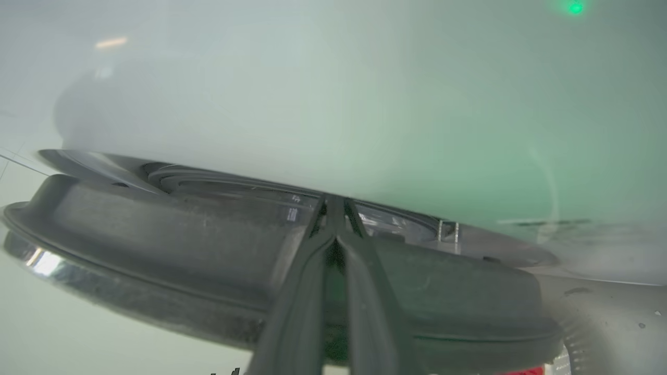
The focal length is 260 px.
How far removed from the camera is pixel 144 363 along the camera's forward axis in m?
0.42
